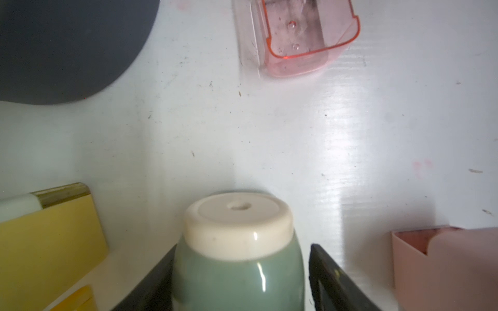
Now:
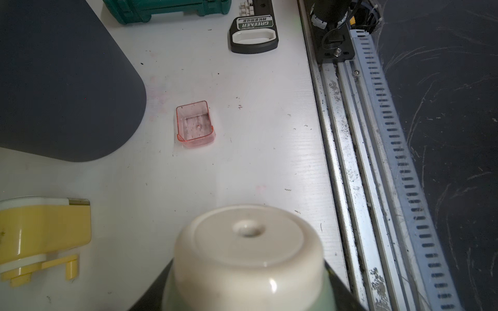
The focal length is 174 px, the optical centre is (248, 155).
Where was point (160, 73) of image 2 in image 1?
out of view
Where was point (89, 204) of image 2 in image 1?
[87, 191]
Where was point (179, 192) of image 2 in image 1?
[260, 172]
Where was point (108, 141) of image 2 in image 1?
[93, 54]
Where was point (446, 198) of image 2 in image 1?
out of view
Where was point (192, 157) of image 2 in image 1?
[281, 98]
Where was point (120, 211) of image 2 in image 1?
[150, 204]
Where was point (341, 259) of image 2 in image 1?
out of view
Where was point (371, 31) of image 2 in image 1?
out of view
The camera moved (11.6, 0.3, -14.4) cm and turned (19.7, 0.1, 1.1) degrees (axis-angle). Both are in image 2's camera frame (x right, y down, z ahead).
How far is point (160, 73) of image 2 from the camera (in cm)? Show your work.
Same point in image 1: out of view, so can't triangulate
Depth by eye ≈ 33.0 cm
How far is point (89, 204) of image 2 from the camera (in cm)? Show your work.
Same point in image 1: (87, 191)
Lens distortion: small
Without the rotation = (87, 191) rotated by (-19.7, -0.1, -1.1) degrees = (63, 265)
Disparity in y = 265 − 204 = 61 px
Pixels from centre = 265 − 155 = 110 px
Depth = (focal length × move down − pixels from centre × move ahead) ÷ disparity = (174 × 0.3 − 110 × (-14.4)) ÷ 61 = (52.2 − (-1584)) ÷ 61 = 1636.2 ÷ 61 = 26.8 cm
